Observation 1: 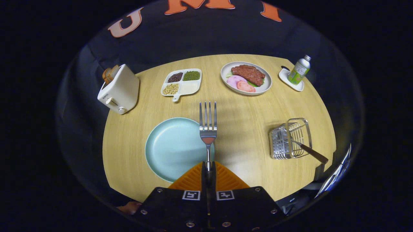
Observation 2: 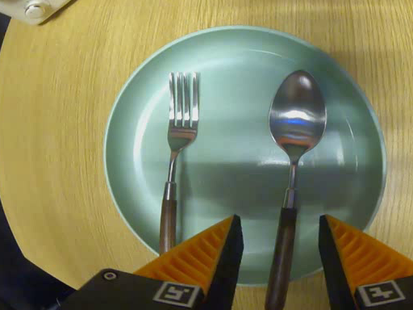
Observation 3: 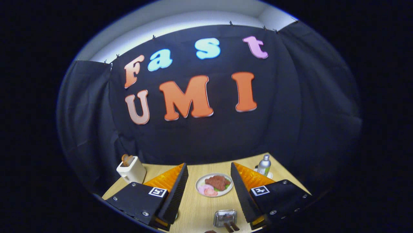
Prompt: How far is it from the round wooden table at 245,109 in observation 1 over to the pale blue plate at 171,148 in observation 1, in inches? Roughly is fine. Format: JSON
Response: {"answer_in": 11}

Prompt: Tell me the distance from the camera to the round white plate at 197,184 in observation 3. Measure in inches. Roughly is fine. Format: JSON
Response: {"answer_in": 19}

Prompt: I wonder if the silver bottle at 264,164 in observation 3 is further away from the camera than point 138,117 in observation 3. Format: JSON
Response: {"answer": false}

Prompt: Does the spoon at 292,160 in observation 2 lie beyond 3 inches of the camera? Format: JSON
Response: {"answer": true}

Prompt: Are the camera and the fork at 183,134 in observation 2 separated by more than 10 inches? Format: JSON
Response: {"answer": false}

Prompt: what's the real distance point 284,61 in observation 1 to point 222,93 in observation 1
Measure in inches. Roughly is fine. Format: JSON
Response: {"answer_in": 22}

